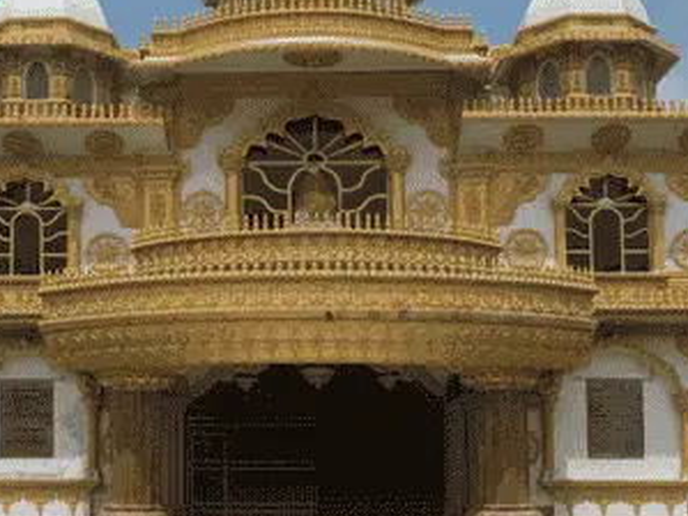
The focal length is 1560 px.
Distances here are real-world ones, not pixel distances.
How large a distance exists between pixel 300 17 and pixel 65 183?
5.63 m

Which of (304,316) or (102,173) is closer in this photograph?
(304,316)

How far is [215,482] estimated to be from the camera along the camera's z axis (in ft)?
101

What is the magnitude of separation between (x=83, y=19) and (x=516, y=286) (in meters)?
12.5

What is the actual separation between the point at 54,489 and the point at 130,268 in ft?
17.8

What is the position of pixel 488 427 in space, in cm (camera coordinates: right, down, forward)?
(239, 279, 2593)

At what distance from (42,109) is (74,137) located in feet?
6.81

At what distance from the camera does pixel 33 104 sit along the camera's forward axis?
31.3 m

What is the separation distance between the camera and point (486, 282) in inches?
988

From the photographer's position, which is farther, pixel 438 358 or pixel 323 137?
pixel 323 137

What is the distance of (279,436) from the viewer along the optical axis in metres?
31.8

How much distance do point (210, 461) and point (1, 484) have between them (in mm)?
4184

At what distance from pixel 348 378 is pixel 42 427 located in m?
6.49

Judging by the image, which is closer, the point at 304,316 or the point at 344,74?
the point at 304,316

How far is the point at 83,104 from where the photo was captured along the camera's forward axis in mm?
32028

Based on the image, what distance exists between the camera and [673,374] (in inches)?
1147

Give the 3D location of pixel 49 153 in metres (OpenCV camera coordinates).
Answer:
(-5.67, -2.02, 29.88)

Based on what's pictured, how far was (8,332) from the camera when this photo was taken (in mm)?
29103

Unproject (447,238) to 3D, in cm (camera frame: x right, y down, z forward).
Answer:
(169, -32, 2549)

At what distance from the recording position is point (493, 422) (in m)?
25.9

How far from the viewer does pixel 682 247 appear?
29779 mm
